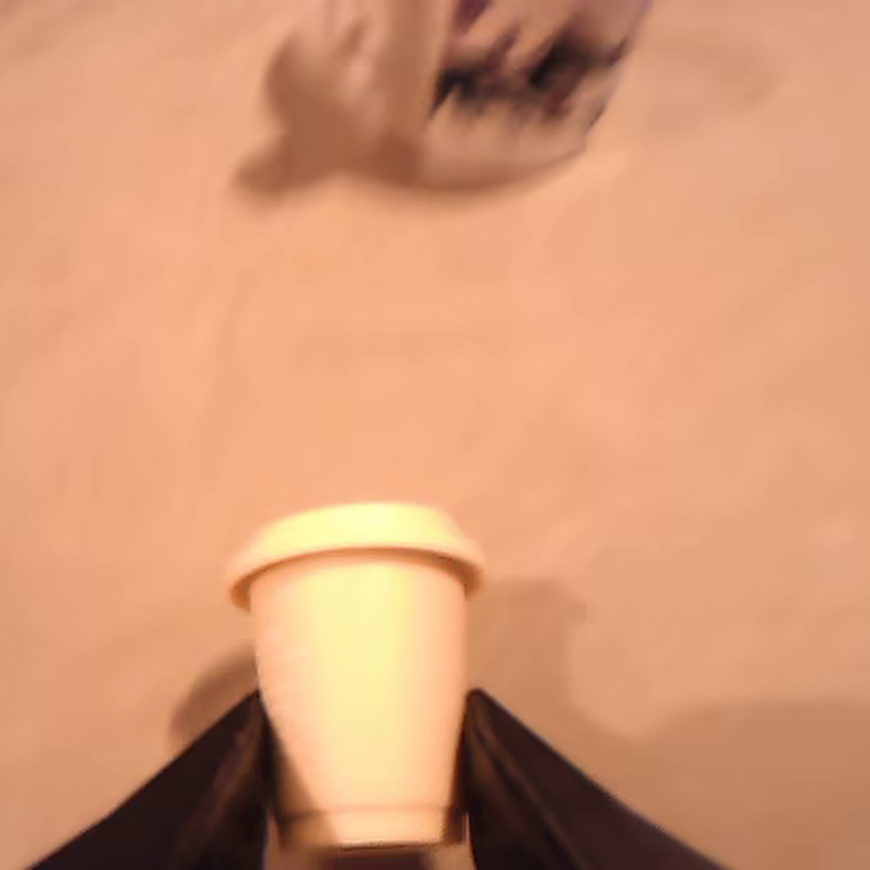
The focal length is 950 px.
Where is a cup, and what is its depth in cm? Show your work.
Position in the image: (356, 589)
Edge pixels: (355, 505), (355, 845)
Apparent size = 845 - 505 = 340 px
True size: about 4.2 cm
Depth = focal length * true size / apparent size = 950 * 4.2 / 340 = 11.7 cm
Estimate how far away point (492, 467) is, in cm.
19.0
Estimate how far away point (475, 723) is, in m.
0.115
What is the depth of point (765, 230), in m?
0.244
